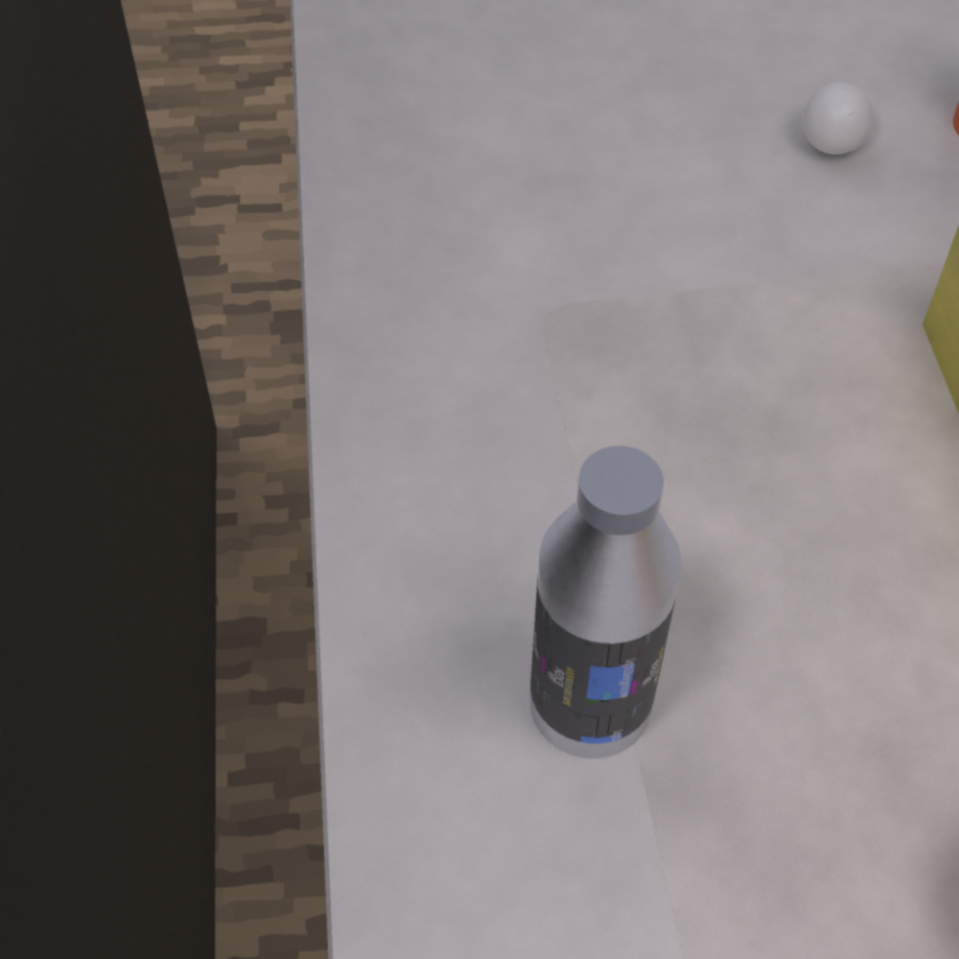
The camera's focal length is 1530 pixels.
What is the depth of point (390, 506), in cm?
74.2
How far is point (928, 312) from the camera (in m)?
0.80
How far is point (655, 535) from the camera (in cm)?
55.8
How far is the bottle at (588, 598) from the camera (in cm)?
58.1
